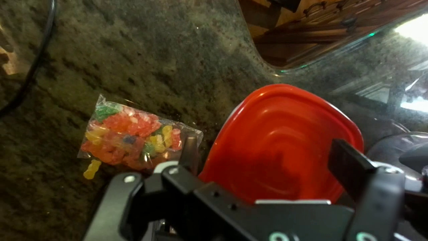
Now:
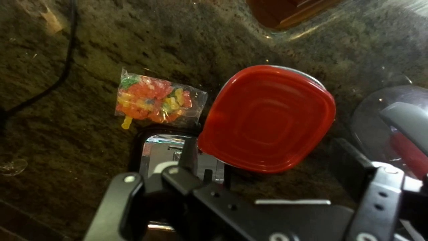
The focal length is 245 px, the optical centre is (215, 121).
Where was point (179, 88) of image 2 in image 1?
[168, 124]
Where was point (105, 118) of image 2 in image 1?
[62, 163]
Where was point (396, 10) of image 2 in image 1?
[393, 55]
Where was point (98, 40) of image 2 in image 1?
[75, 59]
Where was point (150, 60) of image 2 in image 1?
[136, 88]
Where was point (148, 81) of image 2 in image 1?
[131, 112]
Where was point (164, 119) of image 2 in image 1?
[144, 165]
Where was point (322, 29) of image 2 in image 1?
[327, 69]
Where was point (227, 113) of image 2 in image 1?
[237, 146]
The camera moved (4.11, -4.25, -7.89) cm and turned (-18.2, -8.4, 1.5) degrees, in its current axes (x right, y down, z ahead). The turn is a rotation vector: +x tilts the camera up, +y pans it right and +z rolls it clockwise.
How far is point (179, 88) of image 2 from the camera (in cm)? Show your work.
In image 1: (168, 124)
Lens distortion: small
Without the rotation = (168, 124) rotated by (18.2, 8.4, -1.5) degrees = (202, 45)
Parallax in y = 45 - 88 = -43 px
Pixels from centre = 45 - 121 = -76 px
Depth = (focal length * move down - pixels from centre * move ahead) / parallax = (245 * (-4.25) - (-76) * (-7.89)) / (-43) = (-1041.25 - 599.64) / (-43) = -1640.89 / (-43) = 38.2 cm
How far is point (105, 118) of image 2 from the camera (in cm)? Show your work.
In image 1: (62, 163)
Lens distortion: small
Without the rotation = (62, 163) rotated by (18.2, 8.4, -1.5) degrees = (109, 87)
Parallax in y = 87 - 118 = -31 px
Pixels from centre = 87 - 121 = -34 px
Depth = (focal length * move down - pixels from centre * move ahead) / parallax = (245 * (-4.25) - (-34) * (-7.89)) / (-31) = (-1041.25 - 268.26) / (-31) = -1309.51 / (-31) = 42.2 cm
